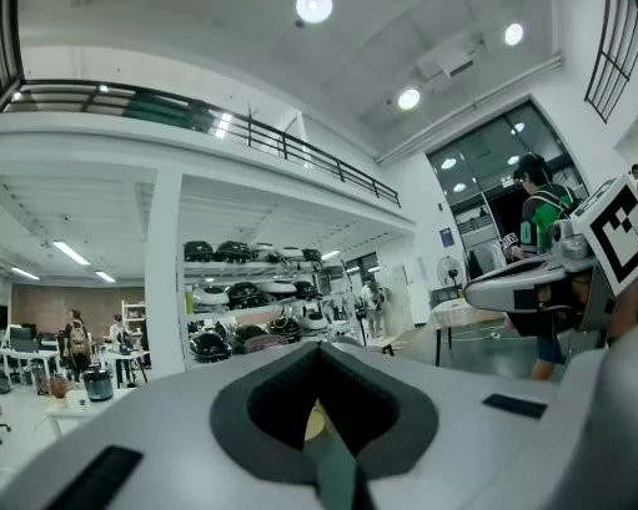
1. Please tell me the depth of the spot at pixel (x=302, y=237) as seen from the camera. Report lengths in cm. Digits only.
428.2
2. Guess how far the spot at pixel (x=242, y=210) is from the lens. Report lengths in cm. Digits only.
268.9
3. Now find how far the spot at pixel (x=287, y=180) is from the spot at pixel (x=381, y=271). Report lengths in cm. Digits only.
392.4
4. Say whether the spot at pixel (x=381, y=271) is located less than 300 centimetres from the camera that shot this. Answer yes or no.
no
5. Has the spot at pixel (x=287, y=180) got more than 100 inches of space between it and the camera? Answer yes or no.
no
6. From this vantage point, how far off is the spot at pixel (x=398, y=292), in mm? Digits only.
4744
